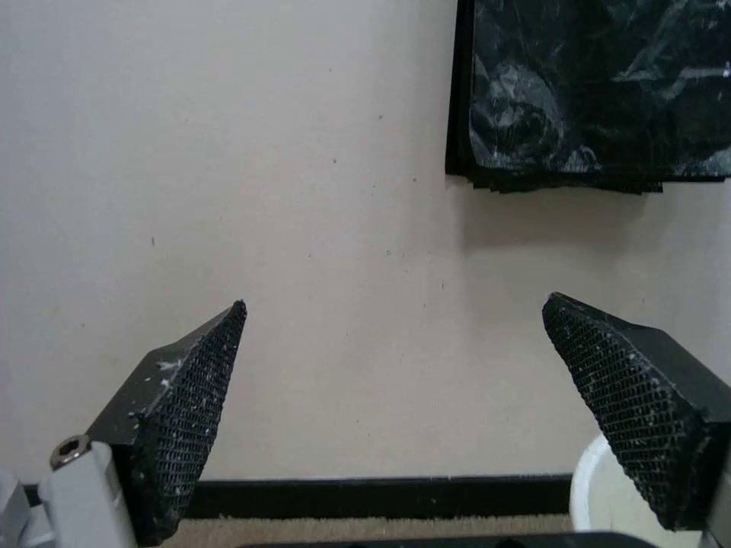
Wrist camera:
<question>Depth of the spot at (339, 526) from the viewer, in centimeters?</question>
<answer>59.0</answer>
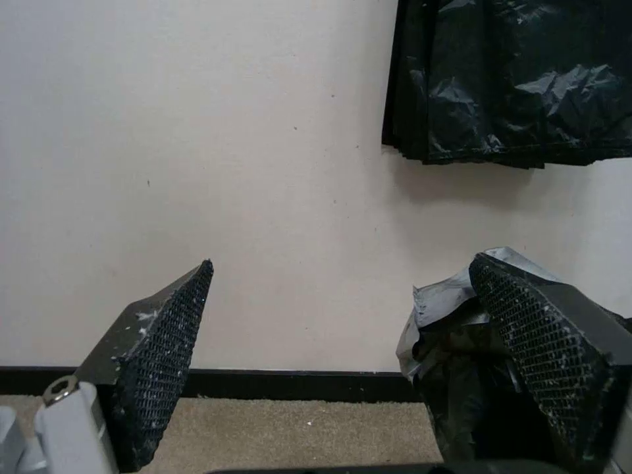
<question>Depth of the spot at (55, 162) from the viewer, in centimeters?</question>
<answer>55.2</answer>
